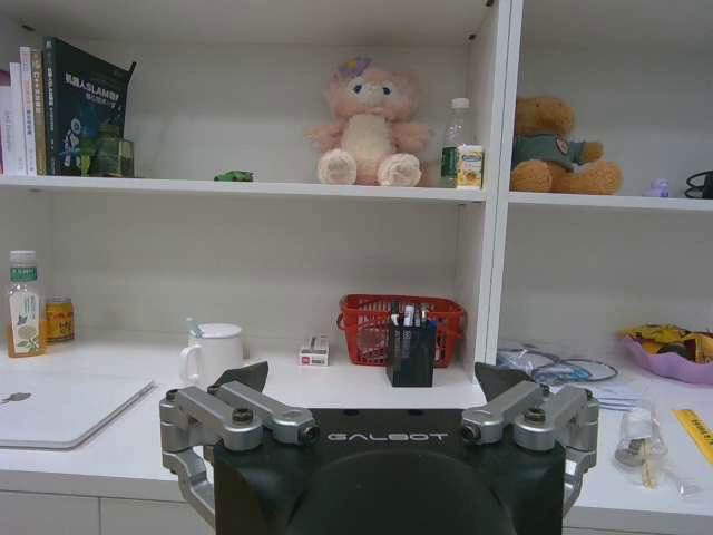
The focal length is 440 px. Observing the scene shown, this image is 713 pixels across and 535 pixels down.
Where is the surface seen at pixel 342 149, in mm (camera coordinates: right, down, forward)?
(-16, -234, 846)

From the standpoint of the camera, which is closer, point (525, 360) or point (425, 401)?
point (425, 401)

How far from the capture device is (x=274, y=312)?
3.386 ft

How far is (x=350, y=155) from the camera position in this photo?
0.767 meters

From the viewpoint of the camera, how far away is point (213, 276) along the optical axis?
3.380 ft

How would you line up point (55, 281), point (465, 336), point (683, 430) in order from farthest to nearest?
point (55, 281) > point (465, 336) > point (683, 430)

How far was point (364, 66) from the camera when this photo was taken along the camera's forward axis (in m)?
0.866

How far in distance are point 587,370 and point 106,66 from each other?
45.51 inches

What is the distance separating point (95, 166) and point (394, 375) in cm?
73.2

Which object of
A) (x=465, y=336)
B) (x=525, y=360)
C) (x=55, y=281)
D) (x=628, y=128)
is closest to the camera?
(x=525, y=360)

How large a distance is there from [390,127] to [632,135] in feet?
1.781

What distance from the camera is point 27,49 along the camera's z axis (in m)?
0.806

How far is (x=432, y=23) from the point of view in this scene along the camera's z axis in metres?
0.840

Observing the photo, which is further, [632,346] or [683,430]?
[632,346]

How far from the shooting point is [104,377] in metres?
0.717

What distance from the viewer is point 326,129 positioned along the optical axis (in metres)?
0.852

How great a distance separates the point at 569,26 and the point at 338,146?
50.1 cm

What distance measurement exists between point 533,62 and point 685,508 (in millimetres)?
852

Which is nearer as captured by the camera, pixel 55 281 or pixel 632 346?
pixel 632 346

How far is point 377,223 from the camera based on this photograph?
0.996 meters

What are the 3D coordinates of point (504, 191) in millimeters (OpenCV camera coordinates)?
(261, -136, 743)

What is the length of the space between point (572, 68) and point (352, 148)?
0.526m

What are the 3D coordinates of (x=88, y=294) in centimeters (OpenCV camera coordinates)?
(-63.6, 5.8, 105.3)
